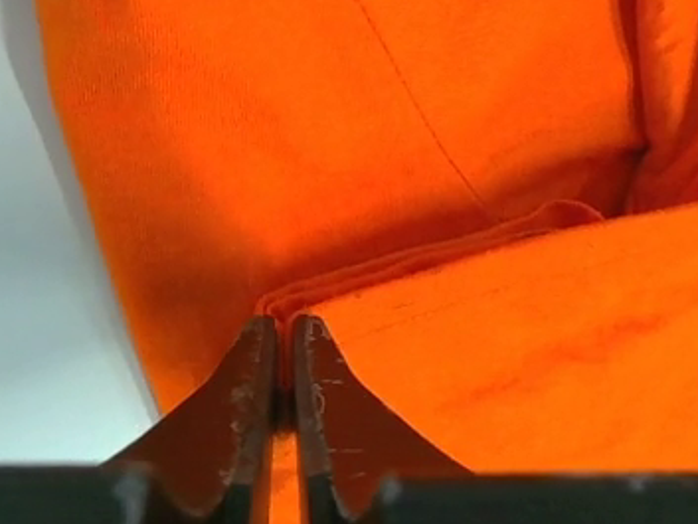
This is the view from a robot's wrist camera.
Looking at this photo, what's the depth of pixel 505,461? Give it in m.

That's 0.199 meters.

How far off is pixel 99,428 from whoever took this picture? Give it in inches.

Around 6.0 inches.

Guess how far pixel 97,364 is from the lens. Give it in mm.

Depth: 149 millimeters.

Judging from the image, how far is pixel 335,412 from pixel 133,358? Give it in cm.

Estimated: 6.8 centimeters.

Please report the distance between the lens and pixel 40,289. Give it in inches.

It's about 5.4 inches away.

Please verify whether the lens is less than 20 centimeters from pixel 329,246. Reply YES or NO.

YES

